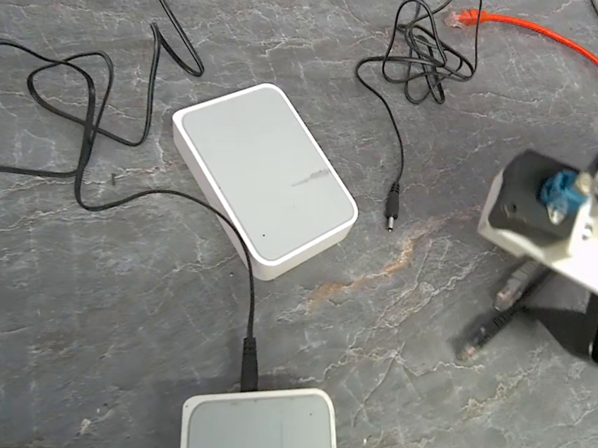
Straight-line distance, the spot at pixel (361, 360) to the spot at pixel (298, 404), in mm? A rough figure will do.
52 millimetres

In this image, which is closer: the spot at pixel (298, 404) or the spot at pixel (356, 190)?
the spot at pixel (298, 404)

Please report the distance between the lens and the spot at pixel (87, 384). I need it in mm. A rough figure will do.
245 millimetres

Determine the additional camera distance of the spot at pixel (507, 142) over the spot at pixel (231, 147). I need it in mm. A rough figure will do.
78 millimetres

